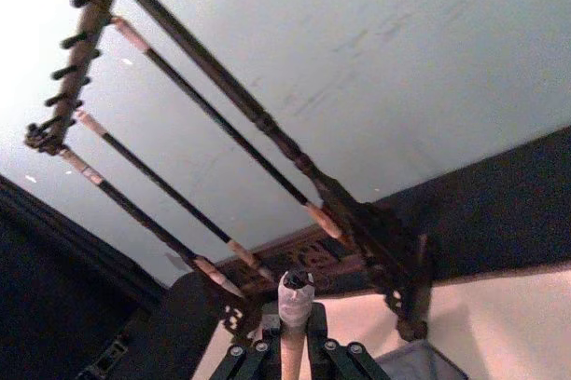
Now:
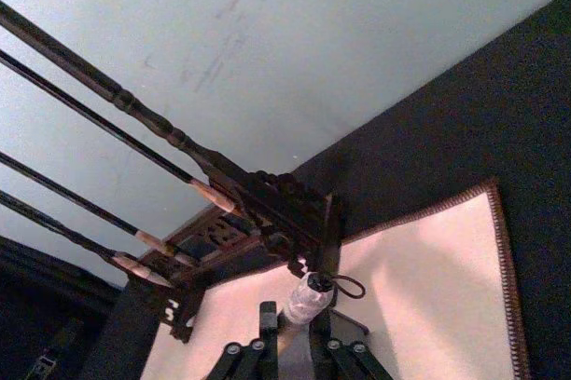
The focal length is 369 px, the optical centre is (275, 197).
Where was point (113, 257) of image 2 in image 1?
[195, 260]
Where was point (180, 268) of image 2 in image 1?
[255, 281]
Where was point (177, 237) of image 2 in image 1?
[266, 251]
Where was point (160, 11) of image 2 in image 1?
[281, 39]
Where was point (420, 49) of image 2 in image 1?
[535, 105]
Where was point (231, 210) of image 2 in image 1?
[337, 236]
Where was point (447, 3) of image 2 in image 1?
out of view
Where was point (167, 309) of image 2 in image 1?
[232, 318]
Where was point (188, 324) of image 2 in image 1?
[248, 335]
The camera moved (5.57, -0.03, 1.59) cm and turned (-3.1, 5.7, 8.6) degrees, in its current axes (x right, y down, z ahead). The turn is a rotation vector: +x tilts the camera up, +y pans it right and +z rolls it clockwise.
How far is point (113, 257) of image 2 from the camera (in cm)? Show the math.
In image 1: (195, 260)
Lens distortion: small
With the camera's turn undone = (195, 260) rotated by (3.1, -5.7, -8.6) degrees = (166, 255)
Disparity in x = 166 − 113 = 53 px
Pixels from centre = 166 − 275 = -109 px
Depth = (focal length × move right − pixels from centre × move ahead) ÷ disparity = (369 × 5.57 − (-109) × 1.59) ÷ 53 = (2055.33 − (-173.31)) ÷ 53 = 2228.64 ÷ 53 = 42.0 cm
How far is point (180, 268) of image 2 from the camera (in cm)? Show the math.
In image 1: (255, 281)
Lens distortion: small
With the camera's turn undone = (255, 281) rotated by (3.1, -5.7, -8.6) degrees = (230, 266)
Disparity in x = 230 − 180 = 50 px
Pixels from centre = 230 − 275 = -45 px
Depth = (focal length × move right − pixels from centre × move ahead) ÷ disparity = (369 × 5.57 − (-45) × 1.59) ÷ 50 = (2055.33 − (-71.55)) ÷ 50 = 2126.88 ÷ 50 = 42.5 cm
